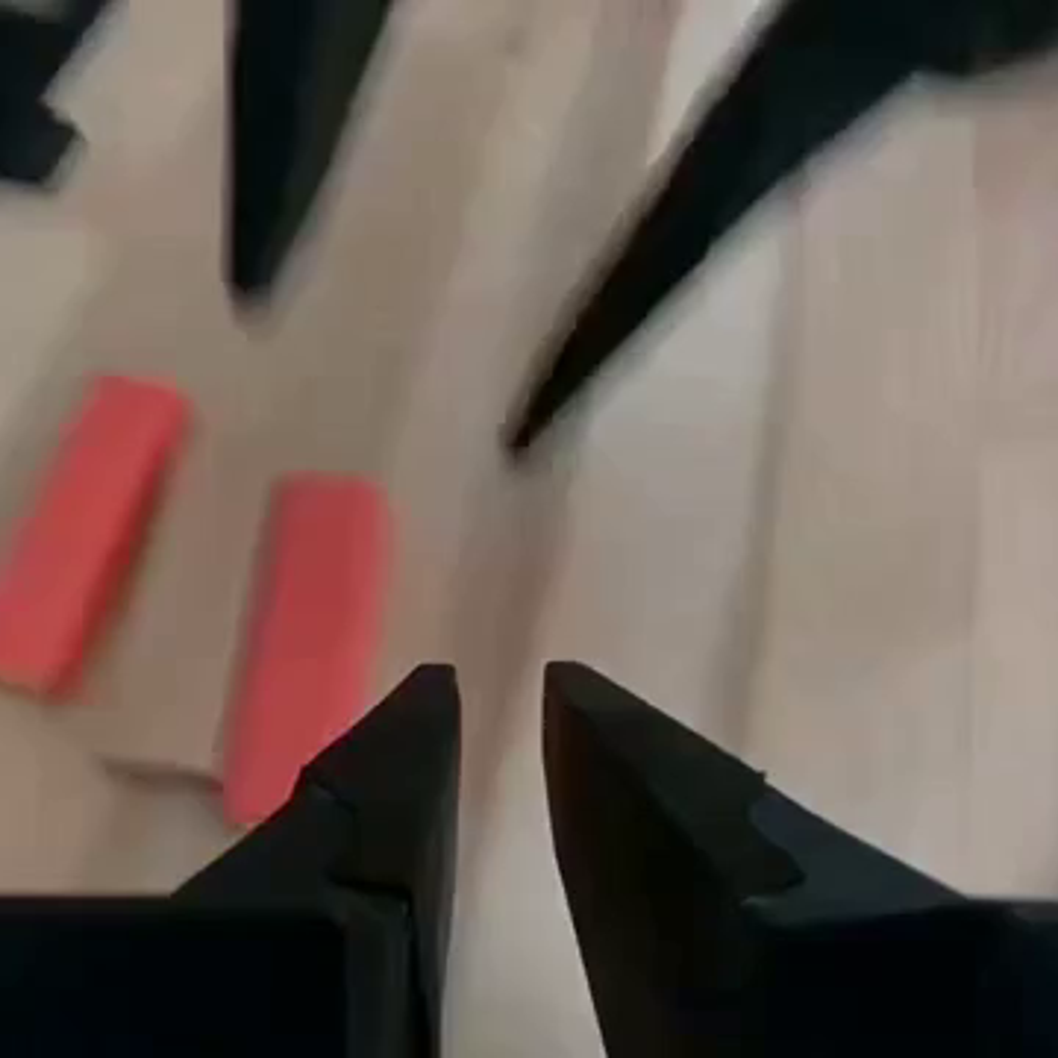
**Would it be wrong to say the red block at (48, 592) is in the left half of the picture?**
no

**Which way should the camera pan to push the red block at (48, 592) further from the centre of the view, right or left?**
right

